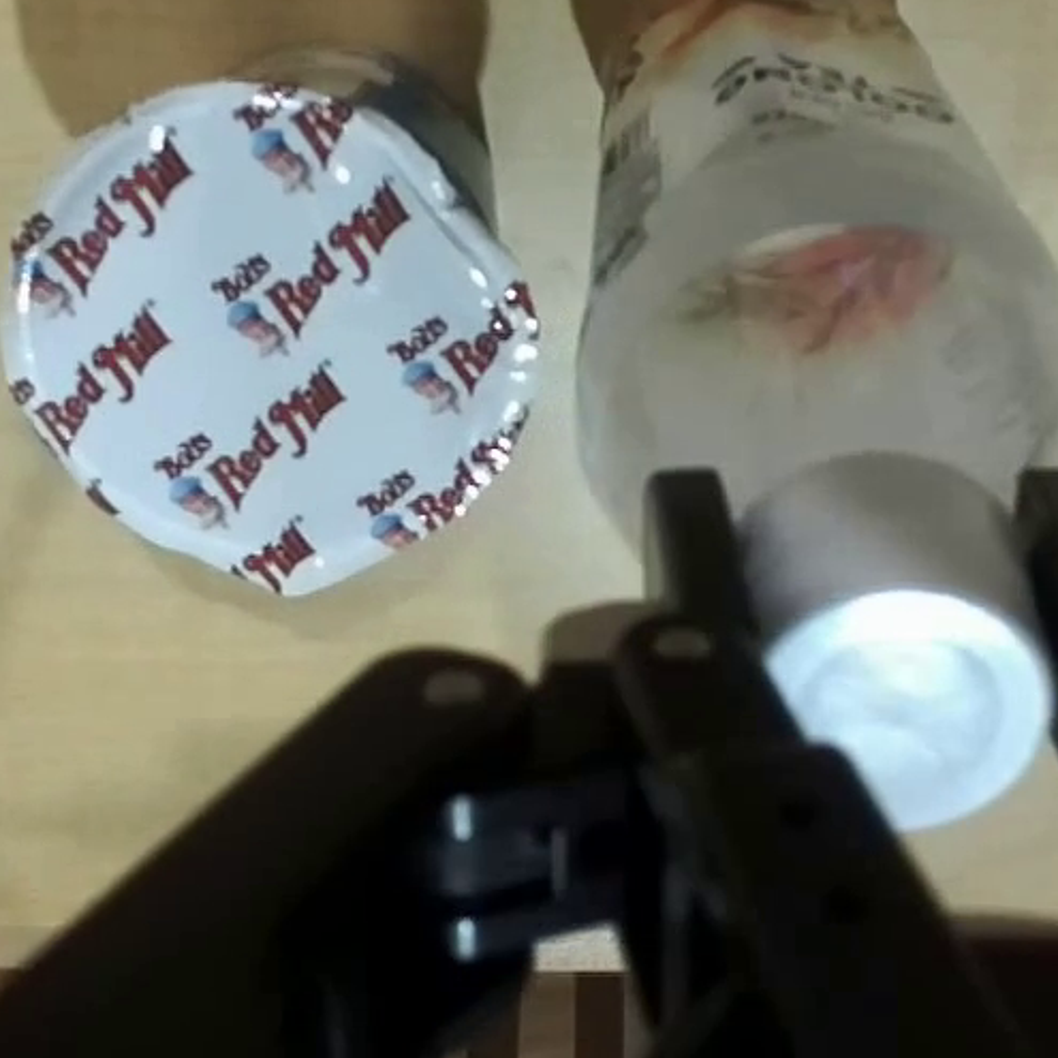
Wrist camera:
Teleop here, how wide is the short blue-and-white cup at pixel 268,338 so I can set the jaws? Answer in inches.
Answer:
3.8in
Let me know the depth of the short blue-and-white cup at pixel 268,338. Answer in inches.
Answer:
11.2in
